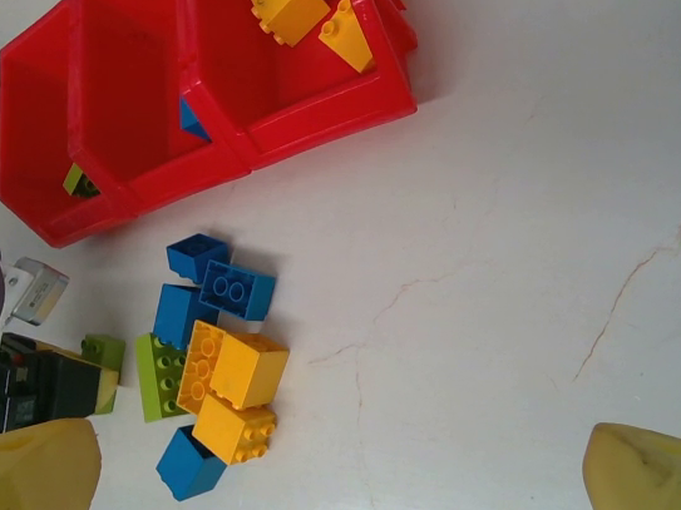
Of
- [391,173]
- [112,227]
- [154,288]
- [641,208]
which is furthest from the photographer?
[112,227]

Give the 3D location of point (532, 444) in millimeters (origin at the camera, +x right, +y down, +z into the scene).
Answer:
(97, 96, 245)

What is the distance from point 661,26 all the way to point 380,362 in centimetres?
22.6

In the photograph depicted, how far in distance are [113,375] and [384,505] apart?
0.810 feet

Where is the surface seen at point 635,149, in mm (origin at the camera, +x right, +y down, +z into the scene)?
(143, -51, 241)

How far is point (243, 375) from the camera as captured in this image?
308mm

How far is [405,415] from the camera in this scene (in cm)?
28.2

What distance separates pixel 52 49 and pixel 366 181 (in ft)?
1.050

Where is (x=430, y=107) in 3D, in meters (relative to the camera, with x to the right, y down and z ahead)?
(0.055, -0.090, 0.302)

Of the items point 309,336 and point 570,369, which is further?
point 309,336

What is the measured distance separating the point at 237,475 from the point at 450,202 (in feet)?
0.774

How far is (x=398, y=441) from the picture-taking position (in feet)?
0.926

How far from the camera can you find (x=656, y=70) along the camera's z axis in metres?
0.241

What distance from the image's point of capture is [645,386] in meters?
0.224

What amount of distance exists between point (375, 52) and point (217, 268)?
0.586ft

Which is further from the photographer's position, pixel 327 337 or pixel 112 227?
pixel 112 227

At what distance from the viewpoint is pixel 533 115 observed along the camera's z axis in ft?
0.882

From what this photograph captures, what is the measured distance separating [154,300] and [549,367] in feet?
1.010

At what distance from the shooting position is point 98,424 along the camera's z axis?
427 mm

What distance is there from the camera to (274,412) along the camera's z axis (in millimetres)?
329

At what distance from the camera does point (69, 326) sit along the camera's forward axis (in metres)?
0.469

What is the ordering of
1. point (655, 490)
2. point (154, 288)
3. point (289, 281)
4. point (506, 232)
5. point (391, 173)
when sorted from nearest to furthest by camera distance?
1. point (655, 490)
2. point (506, 232)
3. point (391, 173)
4. point (289, 281)
5. point (154, 288)

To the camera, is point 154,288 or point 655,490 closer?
point 655,490
